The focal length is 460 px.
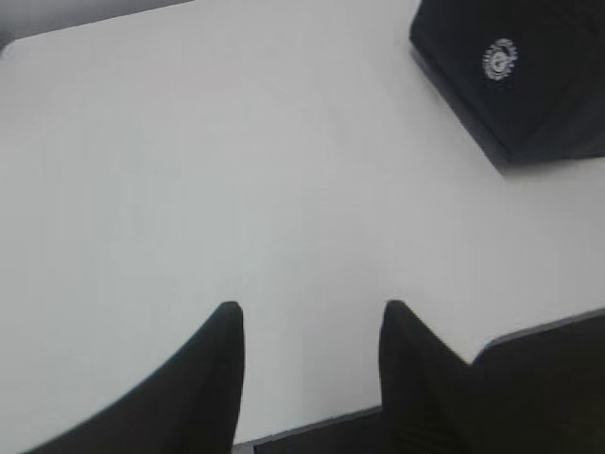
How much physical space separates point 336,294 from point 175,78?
282 mm

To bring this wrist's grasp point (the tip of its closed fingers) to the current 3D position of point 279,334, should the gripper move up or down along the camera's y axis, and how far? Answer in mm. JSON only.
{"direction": "down", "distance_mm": 40}

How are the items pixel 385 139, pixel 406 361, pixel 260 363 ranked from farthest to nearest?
pixel 385 139, pixel 260 363, pixel 406 361

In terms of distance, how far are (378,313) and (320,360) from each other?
1.81 inches

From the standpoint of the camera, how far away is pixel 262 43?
47.8cm

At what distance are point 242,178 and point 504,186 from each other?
0.20m

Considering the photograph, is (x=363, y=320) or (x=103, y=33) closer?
(x=363, y=320)

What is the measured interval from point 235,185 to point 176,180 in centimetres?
4.9

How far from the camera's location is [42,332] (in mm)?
295

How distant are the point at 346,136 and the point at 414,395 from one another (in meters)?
0.31

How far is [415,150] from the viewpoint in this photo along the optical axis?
370 millimetres

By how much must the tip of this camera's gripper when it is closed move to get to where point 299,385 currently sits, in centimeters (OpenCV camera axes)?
(-0.6, 6.3, 14.0)

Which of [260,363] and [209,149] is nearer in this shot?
[260,363]

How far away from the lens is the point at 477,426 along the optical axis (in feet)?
0.22

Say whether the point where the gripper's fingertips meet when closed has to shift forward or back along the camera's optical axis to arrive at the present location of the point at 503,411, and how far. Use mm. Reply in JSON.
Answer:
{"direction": "back", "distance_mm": 47}

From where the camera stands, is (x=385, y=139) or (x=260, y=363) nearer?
(x=260, y=363)

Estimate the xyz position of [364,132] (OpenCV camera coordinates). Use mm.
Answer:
(48, -67, 385)

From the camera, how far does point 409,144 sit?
375mm

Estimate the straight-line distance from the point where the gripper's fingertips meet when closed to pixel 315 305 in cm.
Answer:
17.4

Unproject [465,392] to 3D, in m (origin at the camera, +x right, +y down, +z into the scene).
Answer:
(0.027, 0.030, 0.078)

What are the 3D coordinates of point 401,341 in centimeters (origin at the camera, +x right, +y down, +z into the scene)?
(2.0, 2.7, 9.8)

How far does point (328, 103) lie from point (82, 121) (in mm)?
221

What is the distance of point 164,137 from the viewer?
15.74 inches

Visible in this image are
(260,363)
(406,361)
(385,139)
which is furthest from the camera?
(385,139)

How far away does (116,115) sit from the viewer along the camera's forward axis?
0.42 m

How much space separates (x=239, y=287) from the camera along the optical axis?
0.999 ft

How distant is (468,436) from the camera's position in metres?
0.07
